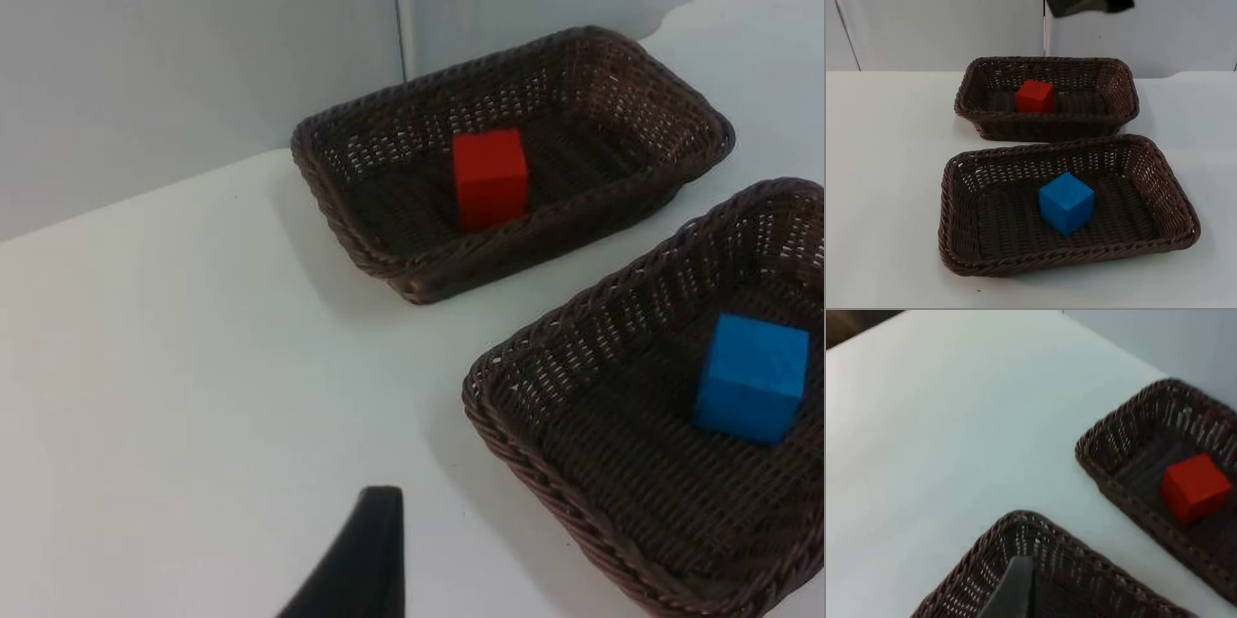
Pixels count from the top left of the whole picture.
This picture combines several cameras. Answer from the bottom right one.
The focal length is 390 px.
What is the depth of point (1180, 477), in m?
0.43
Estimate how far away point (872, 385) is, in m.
0.63
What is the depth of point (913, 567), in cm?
45.6
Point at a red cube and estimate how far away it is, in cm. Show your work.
Pixel: (1195, 486)
Edges: (1182, 461), (1208, 513)
Apparent size = √((1208 - 1182)² + (513 - 461)²) = 58 px
Real size ≈ 6.7 cm
Distance = focal length × real size / apparent size = 390 × 6.7 / 58 = 45.1 cm
